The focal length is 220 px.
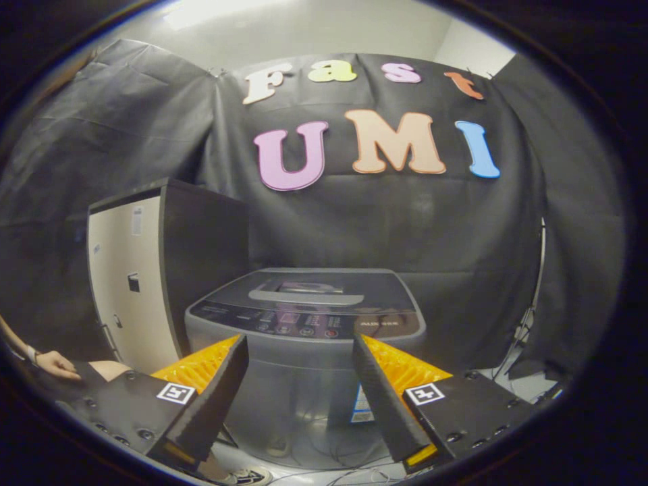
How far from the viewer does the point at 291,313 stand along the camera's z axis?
1.046 ft

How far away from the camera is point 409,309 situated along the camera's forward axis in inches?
12.07

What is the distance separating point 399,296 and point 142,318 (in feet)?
1.622

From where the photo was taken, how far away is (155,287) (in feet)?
0.956

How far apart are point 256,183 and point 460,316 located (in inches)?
38.05

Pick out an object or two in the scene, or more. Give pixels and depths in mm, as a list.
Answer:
- tall cream-fronted cabinet (131, 283): 301 mm
- washing machine (306, 324): 290 mm

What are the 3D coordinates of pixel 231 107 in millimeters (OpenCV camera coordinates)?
(-420, -752, 797)

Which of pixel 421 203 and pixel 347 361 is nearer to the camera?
pixel 347 361

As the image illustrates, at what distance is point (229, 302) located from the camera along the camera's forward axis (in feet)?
1.159

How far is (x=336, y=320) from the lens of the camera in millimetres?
296

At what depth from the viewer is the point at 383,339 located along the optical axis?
241 millimetres

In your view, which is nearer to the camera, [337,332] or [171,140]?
[337,332]

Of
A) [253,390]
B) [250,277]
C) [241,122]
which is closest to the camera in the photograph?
[253,390]

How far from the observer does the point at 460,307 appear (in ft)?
2.180

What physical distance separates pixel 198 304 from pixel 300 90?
0.975 meters

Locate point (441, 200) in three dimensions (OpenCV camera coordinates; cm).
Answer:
(39.9, -16.7, 66.6)

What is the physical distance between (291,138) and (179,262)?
2.167ft

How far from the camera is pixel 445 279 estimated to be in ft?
2.196
